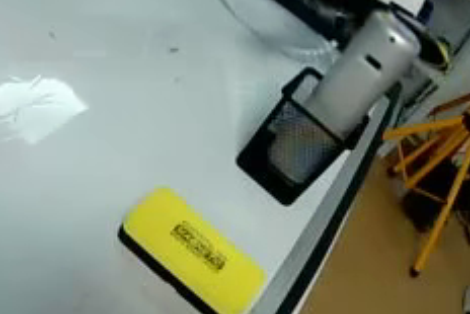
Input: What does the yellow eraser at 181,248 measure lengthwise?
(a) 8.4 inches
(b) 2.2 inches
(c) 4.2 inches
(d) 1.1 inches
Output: c
